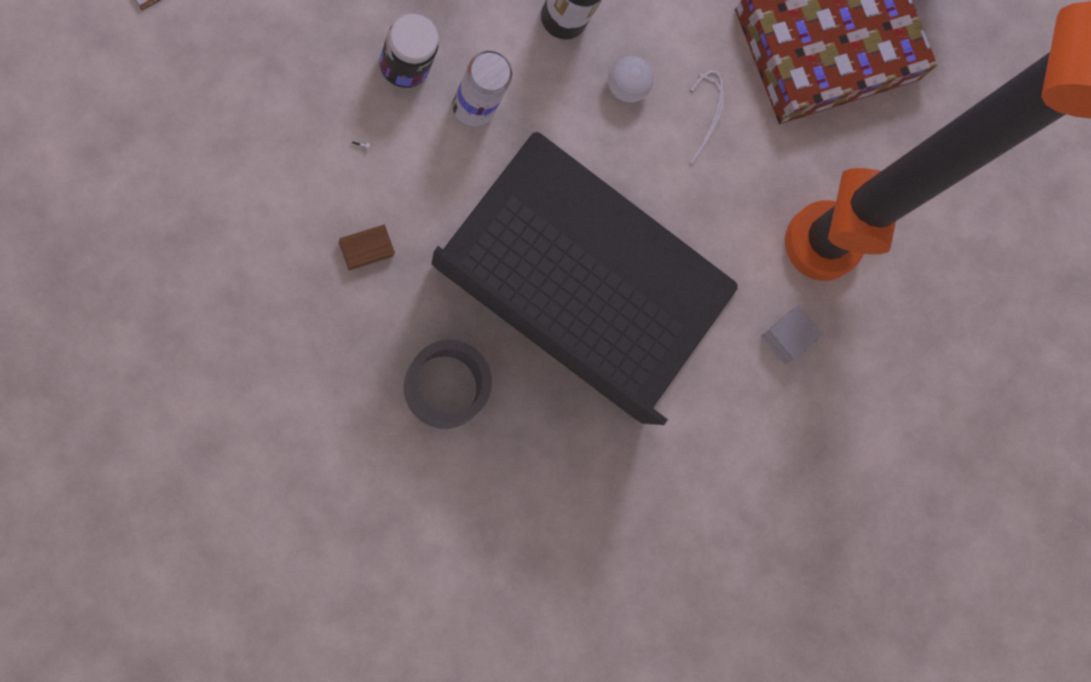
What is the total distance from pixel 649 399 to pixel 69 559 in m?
0.701

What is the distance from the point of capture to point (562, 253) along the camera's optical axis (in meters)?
2.269

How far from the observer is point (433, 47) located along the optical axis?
2.193 meters

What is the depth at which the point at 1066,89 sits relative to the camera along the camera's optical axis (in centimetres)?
164.7

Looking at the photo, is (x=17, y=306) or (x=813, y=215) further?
(x=813, y=215)

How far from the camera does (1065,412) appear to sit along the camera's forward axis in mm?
2369

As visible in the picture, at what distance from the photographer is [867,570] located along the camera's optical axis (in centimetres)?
228.1

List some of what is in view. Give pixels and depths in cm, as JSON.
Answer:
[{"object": "laptop", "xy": [586, 276], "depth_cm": 227.1}]

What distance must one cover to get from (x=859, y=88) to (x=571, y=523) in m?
0.651

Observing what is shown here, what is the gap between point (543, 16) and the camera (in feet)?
7.617

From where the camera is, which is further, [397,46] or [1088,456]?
[1088,456]

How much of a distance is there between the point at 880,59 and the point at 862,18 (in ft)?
0.188

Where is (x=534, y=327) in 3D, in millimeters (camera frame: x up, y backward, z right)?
(14, -2054, -12)

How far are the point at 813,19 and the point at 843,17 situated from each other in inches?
1.56

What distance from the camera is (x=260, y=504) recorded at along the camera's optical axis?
215.8 cm

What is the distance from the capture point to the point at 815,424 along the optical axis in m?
2.303

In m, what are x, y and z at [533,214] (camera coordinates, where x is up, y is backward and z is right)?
(0.154, -2.272, -0.015)
